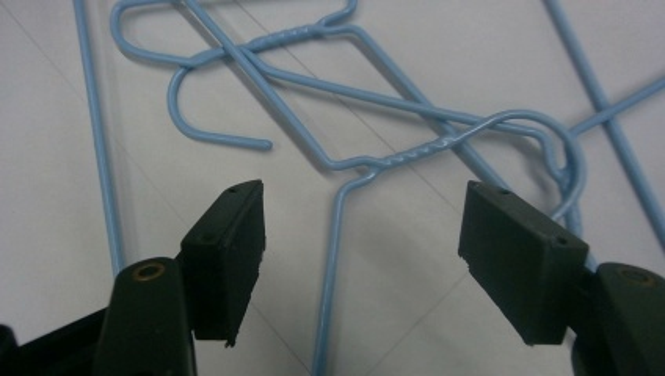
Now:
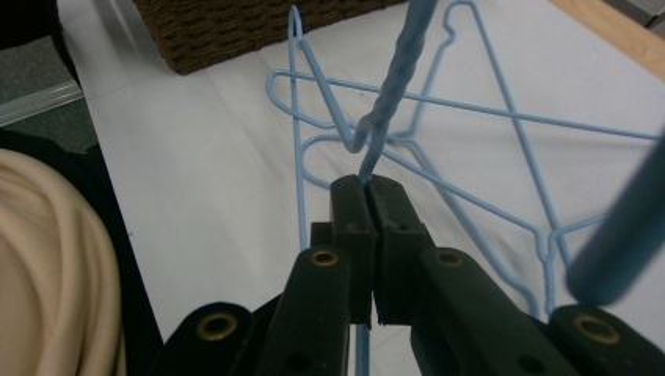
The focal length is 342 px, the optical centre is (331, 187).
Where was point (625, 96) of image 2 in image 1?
out of view
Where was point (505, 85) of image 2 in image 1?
out of view
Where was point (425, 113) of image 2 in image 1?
out of view
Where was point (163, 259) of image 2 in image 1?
out of view
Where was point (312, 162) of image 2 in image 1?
[197, 104]
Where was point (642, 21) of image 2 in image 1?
out of view
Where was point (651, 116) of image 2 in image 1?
out of view
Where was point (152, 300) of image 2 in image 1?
out of view
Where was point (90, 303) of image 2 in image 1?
out of view
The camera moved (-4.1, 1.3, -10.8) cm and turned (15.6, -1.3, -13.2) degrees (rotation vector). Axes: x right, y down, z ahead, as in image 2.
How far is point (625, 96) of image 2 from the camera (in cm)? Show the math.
Match in image 1: out of view, so can't triangulate
Depth by eye ≈ 32.8 cm
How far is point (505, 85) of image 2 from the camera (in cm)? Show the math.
Match in image 1: out of view, so can't triangulate
Depth by eye ≈ 33.0 cm
